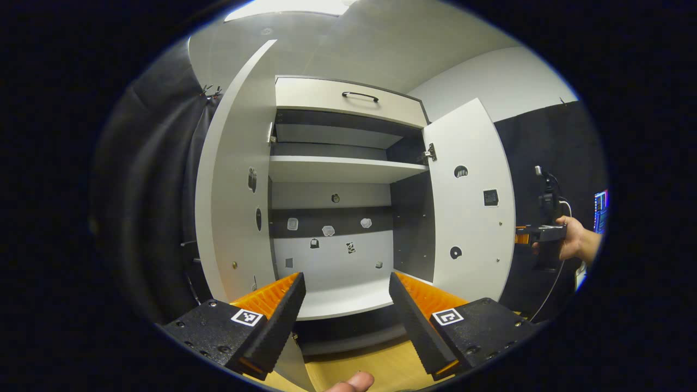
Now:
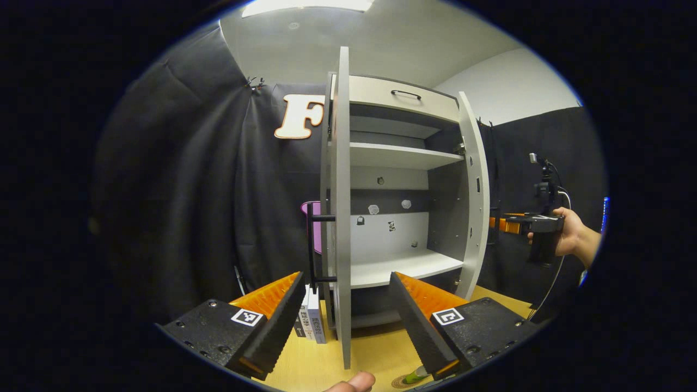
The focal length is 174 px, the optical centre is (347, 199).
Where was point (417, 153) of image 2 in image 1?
[372, 164]
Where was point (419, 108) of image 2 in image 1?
[376, 111]
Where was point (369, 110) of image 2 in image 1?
[317, 117]
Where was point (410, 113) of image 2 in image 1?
[365, 118]
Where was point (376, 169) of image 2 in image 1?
[330, 185]
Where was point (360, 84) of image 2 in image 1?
[306, 86]
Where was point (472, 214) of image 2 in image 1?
[442, 232]
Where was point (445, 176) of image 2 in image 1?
[409, 190]
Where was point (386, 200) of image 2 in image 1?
[342, 220]
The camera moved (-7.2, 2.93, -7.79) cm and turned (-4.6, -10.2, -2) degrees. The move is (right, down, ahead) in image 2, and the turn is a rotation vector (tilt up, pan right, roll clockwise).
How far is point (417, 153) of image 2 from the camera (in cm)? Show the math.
Same point in image 1: (372, 164)
Lens distortion: too large to triangulate
Depth ≈ 52.1 cm
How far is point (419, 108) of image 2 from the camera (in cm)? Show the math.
Same point in image 1: (376, 111)
Lens distortion: too large to triangulate
Depth ≈ 47.8 cm
